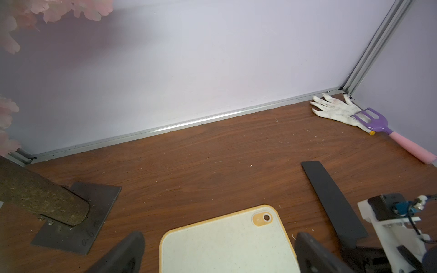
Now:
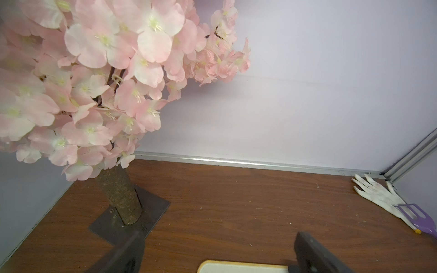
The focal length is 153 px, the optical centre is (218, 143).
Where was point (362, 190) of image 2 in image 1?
[321, 110]
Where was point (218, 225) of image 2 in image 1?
[177, 192]
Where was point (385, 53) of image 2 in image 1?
out of view
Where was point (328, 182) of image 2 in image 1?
[287, 113]
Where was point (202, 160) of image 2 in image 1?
[152, 131]
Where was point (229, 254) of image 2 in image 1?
[190, 216]
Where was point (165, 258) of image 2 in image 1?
hidden
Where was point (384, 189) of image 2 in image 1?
[341, 103]
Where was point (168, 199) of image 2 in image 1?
[119, 184]
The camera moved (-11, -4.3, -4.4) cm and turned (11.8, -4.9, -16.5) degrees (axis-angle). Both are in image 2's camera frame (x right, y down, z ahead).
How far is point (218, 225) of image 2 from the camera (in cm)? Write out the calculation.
In image 1: (177, 192)
Lens distortion: small, but non-square pixels can throw off triangulation
Depth by eye: about 40.3 cm
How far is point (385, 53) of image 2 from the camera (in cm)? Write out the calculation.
In image 1: out of view, so can't triangulate
Depth by eye: about 36.3 cm
